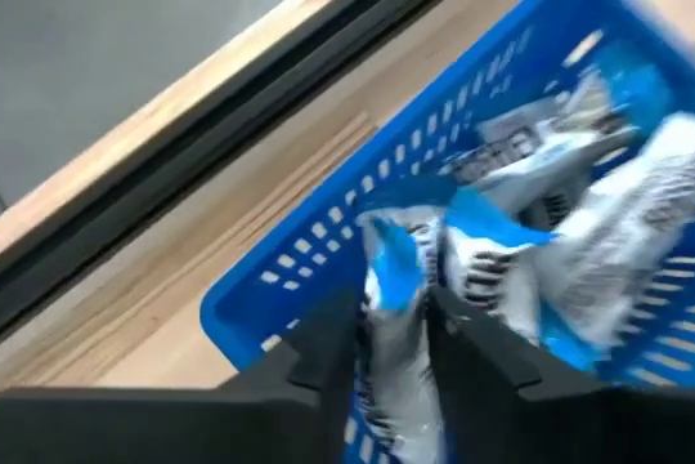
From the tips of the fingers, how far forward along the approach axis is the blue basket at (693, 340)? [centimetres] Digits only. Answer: 0.7
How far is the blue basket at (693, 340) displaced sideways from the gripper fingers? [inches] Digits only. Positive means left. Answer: -3.5
